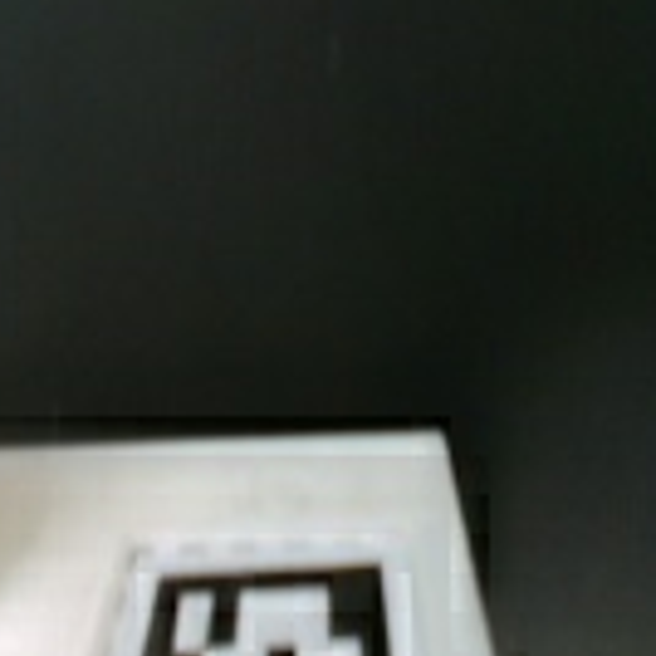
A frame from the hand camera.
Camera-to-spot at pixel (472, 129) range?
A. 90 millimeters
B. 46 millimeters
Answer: A. 90 millimeters
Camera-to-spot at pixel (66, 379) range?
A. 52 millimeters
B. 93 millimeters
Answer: B. 93 millimeters
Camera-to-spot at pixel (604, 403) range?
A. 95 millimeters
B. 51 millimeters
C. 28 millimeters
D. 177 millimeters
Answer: A. 95 millimeters
